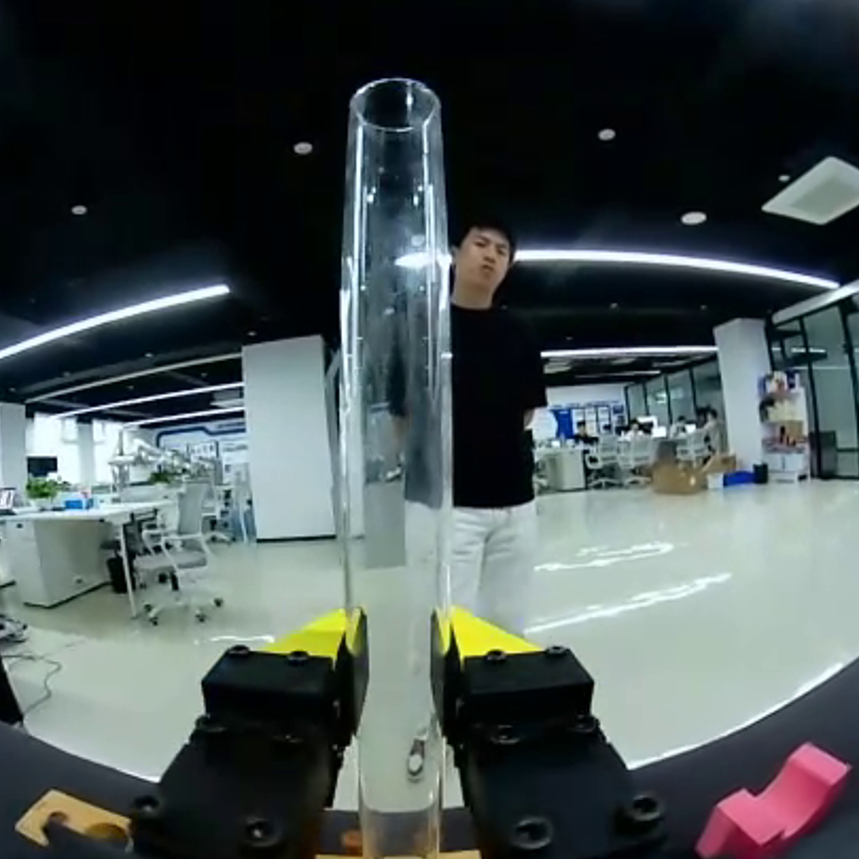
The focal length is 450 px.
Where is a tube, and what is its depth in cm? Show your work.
Pixel: (393, 253)
Edge pixels: (342, 487), (450, 487)
Apparent span = 450 - 342 = 108 px
Physical span: about 2.1 cm
Depth = focal length * physical span / apparent span = 450 * 2.1 / 108 = 8.8 cm
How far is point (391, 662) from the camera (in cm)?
8.8
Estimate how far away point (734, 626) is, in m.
1.65
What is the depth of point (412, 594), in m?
0.09
